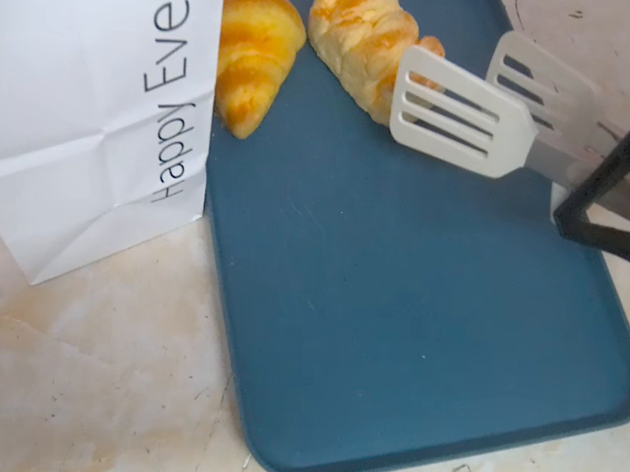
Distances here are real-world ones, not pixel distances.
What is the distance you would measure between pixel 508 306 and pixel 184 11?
10.47 inches

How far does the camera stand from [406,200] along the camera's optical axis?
36.4cm

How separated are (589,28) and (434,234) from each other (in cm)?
27.7

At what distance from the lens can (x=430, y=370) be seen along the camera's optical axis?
0.316 meters

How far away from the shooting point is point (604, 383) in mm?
343

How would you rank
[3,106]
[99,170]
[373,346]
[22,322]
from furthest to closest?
[373,346], [22,322], [99,170], [3,106]

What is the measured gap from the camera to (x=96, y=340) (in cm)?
27.7

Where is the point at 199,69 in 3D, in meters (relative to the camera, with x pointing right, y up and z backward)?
(-0.050, 0.065, -0.221)

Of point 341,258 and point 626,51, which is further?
point 626,51

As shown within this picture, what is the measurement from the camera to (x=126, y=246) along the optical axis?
0.303 metres

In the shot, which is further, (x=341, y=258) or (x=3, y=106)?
(x=341, y=258)

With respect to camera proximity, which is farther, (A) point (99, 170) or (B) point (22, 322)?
(B) point (22, 322)

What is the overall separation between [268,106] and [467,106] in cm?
12.8

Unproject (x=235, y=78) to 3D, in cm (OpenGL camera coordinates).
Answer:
(-5.2, 9.3, -33.6)

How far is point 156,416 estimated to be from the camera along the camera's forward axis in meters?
0.267

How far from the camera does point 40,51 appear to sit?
0.169 metres

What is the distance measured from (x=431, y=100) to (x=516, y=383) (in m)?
0.172

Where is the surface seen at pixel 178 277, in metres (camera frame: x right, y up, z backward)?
(-0.085, -0.025, -0.307)

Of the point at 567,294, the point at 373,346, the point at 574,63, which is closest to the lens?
the point at 373,346

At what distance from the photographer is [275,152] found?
356 millimetres

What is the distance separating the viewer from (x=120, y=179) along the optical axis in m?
0.245

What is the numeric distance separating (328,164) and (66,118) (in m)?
0.196

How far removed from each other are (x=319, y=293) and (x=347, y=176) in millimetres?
85
